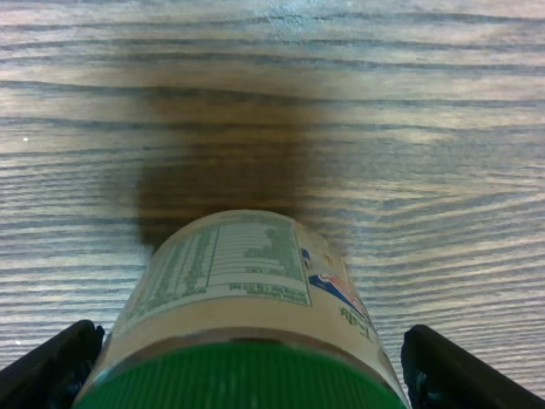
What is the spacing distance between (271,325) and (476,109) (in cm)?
8.8

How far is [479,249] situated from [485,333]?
0.035 meters

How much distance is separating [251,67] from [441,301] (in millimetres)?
99

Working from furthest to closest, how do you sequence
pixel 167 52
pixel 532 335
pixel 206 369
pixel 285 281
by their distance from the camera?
pixel 532 335, pixel 167 52, pixel 285 281, pixel 206 369

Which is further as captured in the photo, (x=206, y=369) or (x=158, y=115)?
(x=158, y=115)

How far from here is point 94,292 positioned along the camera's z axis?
0.402 ft

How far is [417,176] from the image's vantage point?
11.6 cm

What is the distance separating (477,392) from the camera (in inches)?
2.58

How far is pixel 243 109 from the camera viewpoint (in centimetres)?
10.7

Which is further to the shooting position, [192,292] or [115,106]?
[115,106]

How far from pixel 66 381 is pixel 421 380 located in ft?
0.253

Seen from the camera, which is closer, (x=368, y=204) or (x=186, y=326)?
(x=186, y=326)

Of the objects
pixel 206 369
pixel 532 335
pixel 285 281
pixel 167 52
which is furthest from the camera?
pixel 532 335

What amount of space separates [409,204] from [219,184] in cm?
5.9

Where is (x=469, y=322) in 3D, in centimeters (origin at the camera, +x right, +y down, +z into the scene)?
(6.9, 4.2, 13.5)

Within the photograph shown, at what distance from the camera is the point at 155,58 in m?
0.101

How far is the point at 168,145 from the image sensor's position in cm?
10.9

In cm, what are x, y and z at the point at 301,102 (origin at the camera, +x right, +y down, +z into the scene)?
(0.8, -2.9, 10.7)

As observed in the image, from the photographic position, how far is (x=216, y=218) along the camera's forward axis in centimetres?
11.1

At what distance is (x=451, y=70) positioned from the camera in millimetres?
106

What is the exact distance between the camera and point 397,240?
123mm

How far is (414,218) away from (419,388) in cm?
5.1

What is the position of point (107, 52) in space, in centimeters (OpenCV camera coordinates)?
(-4.4, -4.1, 10.0)
